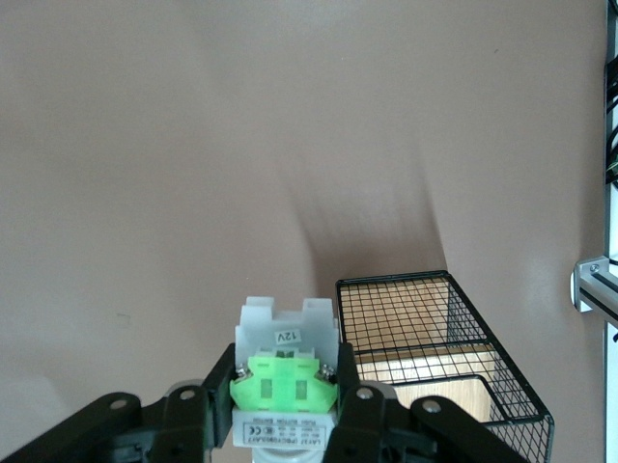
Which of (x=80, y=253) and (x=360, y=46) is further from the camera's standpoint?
(x=80, y=253)

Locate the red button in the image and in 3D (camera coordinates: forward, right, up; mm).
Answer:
(283, 378), at (126, -10, -49)

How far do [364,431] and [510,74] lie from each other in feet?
1.535

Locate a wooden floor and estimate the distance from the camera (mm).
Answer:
(406, 314), 465 mm

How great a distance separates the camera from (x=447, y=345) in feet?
1.282

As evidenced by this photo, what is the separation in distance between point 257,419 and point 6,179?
0.532 meters

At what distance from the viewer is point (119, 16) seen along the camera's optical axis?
0.411 m

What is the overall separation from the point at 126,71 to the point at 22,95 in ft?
0.426

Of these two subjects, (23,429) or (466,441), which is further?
(23,429)

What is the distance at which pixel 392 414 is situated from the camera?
4.49 inches

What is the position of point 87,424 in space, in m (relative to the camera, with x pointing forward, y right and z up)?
(0.099, -0.060, -0.051)

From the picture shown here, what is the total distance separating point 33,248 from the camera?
20.25 inches

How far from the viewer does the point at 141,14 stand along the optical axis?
16.13 inches

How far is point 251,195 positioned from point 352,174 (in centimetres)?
13.3

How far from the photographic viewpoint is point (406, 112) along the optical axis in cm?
44.8

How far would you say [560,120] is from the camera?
1.478ft

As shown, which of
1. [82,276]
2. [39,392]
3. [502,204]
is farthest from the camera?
[39,392]

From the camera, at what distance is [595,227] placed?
50.0cm

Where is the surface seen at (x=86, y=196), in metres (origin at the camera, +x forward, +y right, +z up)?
(0.487, -0.296, 0.051)
